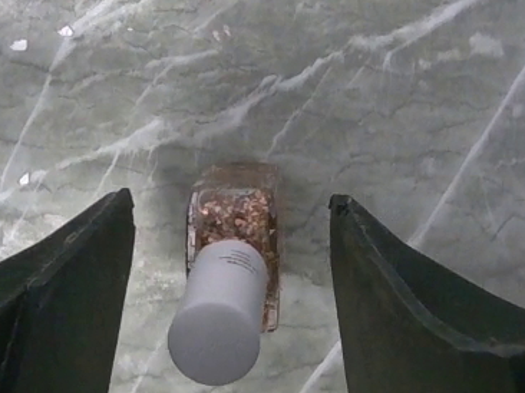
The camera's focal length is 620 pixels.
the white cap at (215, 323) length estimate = 1.0in.
